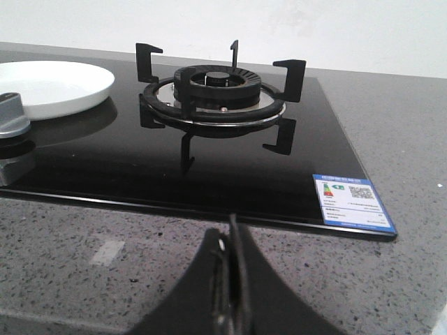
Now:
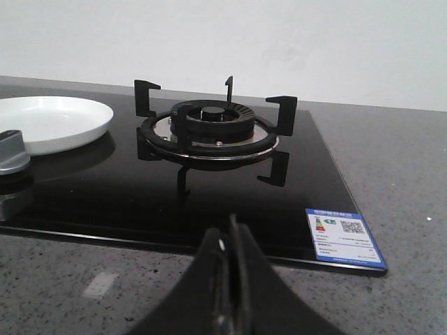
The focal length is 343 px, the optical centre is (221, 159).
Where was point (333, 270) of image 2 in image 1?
[341, 234]
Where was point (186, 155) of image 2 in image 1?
[190, 122]
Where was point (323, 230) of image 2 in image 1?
[331, 195]
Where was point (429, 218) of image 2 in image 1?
[440, 185]
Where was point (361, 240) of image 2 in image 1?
[370, 205]
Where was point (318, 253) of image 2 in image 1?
[326, 218]
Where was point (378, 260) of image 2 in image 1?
[388, 225]
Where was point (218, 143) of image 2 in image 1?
[223, 109]
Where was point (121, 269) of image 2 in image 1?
[125, 232]
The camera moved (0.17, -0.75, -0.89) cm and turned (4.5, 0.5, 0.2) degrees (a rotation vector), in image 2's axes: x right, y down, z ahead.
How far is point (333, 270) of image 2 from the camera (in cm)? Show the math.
Same point in image 1: (341, 234)
Lens distortion: small
With the camera's turn undone = (341, 234) rotated by (-4.5, -0.5, -0.2) degrees = (340, 262)
Shift in y = 262 - 270 = -8 px, too small to triangulate
Estimated depth: about 23.3 cm
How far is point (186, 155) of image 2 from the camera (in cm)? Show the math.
Same point in image 1: (190, 122)
Lens distortion: small
With the camera's turn undone = (190, 122) rotated by (-4.5, -0.5, -0.2) degrees = (187, 149)
Shift in y = 149 - 155 = -6 px, too small to triangulate
Estimated depth: about 37.7 cm
